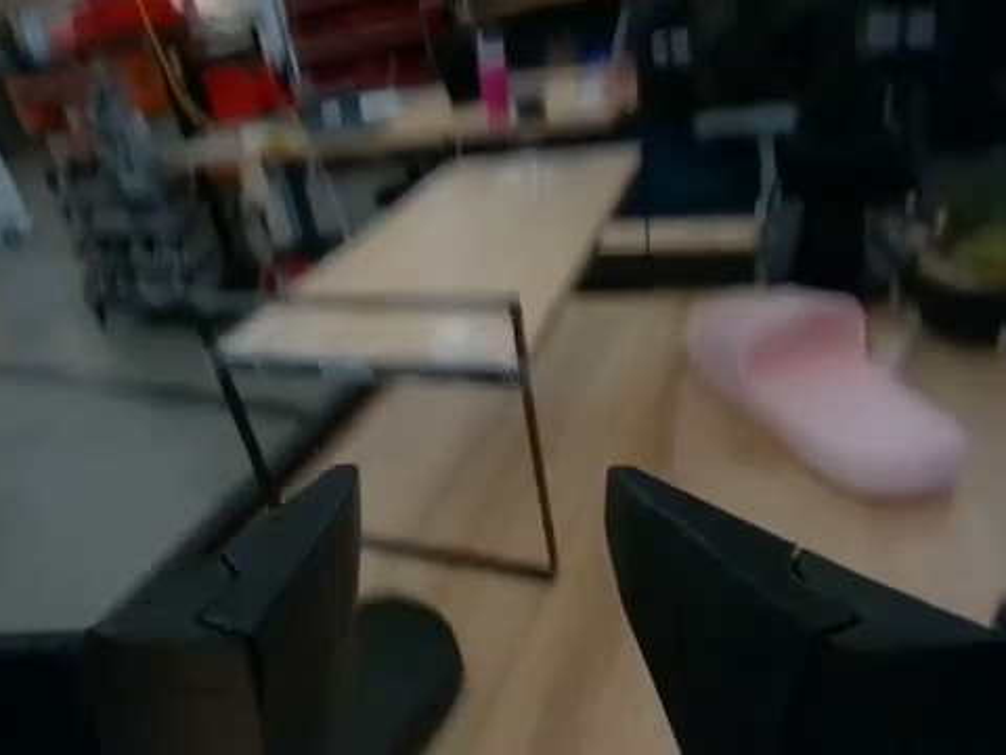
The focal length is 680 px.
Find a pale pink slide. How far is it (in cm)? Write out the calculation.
Location: (780, 336)
Edge pixels: (727, 297), (952, 482)
Size in the image = √((952 - 727)² + (482 - 297)²) = 291 px
True size ≈ 21.3 cm
Distance = focal length × true size / size in the image = 680 × 21.3 / 291 = 49.8 cm
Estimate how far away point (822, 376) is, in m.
0.477
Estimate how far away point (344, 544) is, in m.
0.090
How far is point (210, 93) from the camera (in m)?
2.793
